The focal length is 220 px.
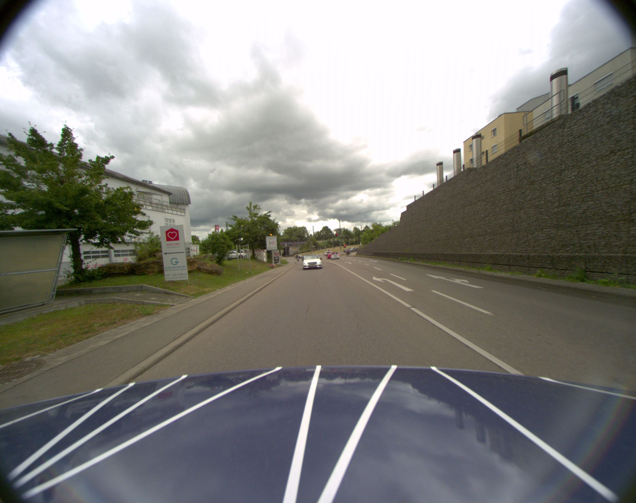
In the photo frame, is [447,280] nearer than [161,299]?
No

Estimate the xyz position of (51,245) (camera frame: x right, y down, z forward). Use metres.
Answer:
(-8.33, -0.26, 6.95)

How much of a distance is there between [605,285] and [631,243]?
1.25m

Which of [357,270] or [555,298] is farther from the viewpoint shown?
[357,270]

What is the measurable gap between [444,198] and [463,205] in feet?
9.37

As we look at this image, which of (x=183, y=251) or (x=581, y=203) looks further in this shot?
(x=183, y=251)

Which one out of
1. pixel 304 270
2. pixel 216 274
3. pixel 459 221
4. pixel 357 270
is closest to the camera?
pixel 216 274

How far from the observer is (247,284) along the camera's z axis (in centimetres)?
1253

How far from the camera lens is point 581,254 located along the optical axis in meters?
7.22

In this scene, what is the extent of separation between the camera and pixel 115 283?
32.2ft

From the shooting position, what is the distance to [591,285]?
6.68m

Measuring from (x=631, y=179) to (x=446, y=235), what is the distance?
1024 cm

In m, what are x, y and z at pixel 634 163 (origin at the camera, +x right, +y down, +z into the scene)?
(8.46, -2.42, 5.99)

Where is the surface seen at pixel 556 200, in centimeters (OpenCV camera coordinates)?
(864, -194, 813)

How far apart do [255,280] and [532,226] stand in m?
14.1

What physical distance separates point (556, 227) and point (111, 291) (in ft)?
53.9

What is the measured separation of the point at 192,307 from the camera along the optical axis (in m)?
7.44

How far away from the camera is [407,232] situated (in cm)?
2505

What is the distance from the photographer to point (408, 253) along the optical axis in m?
24.3

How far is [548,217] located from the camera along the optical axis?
330 inches

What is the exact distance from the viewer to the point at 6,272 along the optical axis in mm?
5966

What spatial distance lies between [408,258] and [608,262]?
17389mm

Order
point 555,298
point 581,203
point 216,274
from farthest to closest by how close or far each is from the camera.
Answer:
1. point 216,274
2. point 581,203
3. point 555,298
